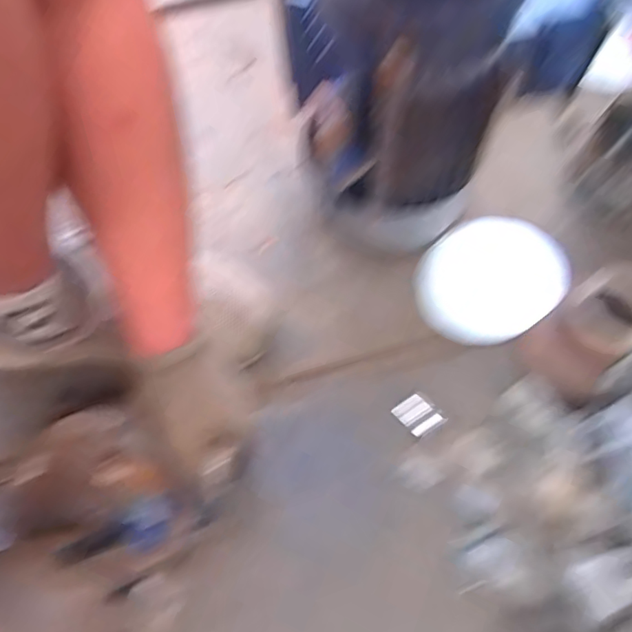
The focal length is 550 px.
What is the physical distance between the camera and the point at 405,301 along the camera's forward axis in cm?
57.2

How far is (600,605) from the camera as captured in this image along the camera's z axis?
0.43 metres

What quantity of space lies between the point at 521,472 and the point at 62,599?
0.37 metres

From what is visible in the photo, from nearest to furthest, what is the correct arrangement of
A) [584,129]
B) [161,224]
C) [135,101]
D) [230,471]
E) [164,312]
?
[135,101]
[161,224]
[164,312]
[230,471]
[584,129]

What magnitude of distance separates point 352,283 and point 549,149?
27.5 centimetres

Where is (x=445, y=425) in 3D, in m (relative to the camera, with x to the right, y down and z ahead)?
(0.121, 0.103, 0.516)

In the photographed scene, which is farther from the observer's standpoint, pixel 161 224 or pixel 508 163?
pixel 508 163

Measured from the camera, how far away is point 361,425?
0.53 metres

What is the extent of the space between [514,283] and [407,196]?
160mm

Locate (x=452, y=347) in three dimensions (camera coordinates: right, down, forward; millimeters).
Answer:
(136, 31, 551)

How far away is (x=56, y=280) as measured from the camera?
1.386 feet

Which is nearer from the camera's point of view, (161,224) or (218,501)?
(161,224)

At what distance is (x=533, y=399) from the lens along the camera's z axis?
498 millimetres

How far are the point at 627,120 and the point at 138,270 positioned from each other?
20.58 inches

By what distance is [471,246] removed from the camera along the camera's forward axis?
578mm

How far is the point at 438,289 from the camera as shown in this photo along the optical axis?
569mm

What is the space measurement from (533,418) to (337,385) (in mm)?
181

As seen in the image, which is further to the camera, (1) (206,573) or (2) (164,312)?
(1) (206,573)

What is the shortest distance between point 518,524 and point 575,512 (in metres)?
0.05

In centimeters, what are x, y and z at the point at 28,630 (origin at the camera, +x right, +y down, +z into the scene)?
(-17.2, 18.8, 33.1)

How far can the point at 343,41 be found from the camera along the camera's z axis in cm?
38.1

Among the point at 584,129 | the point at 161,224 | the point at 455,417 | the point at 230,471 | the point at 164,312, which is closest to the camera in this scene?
the point at 161,224

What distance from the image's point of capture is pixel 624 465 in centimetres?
43.4
